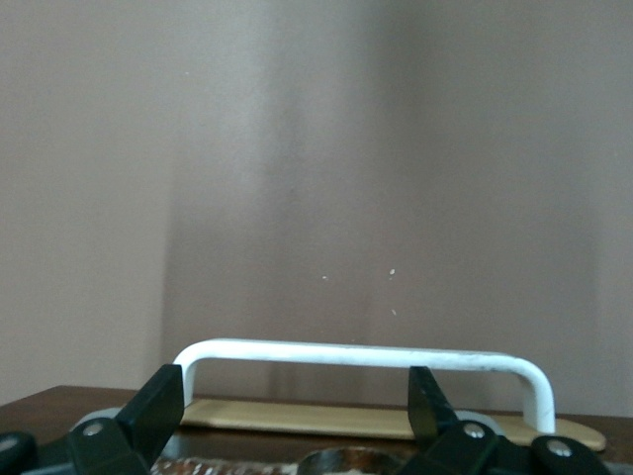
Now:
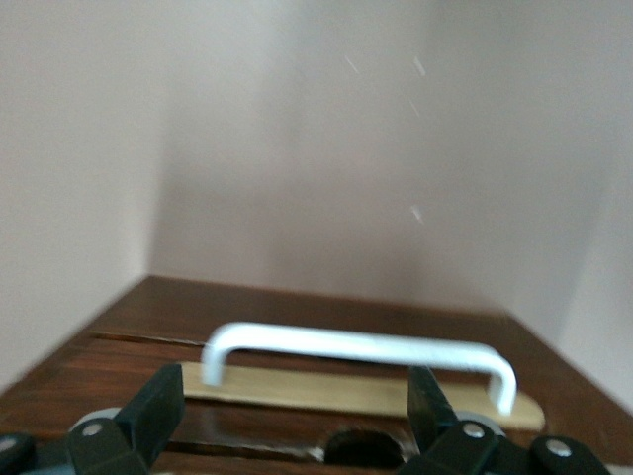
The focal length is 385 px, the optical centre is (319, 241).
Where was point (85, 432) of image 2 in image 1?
on the gripper
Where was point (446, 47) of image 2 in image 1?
[413, 245]
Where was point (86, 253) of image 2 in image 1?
out of view
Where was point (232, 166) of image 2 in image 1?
[212, 384]
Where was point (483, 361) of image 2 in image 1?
moved
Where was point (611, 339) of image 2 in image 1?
out of view
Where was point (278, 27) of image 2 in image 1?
[247, 247]
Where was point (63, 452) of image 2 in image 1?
on the gripper
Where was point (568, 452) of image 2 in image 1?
on the gripper
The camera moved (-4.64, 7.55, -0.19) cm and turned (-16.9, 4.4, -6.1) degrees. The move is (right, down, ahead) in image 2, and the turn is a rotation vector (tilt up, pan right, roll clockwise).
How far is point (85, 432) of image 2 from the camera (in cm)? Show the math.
Match in image 1: it moves with the camera, so can't triangulate
Depth by eye: about 10.2 cm
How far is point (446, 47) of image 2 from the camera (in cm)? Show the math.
Match in image 1: (413, 245)
Lens distortion: small
Corrected for the turn = (413, 245) rotated by (16.9, -4.4, 6.1) degrees = (390, 138)
Parallax in y = 138 - 47 = 91 px
Pixels from centre = 138 - 241 = -103 px
Depth = (focal length * move down - pixels from centre * move ahead) / parallax = (385 * 7.55 - (-103) * (-0.19)) / 91 = (2906.75 - 19.57) / 91 = 2887.18 / 91 = 31.7 cm
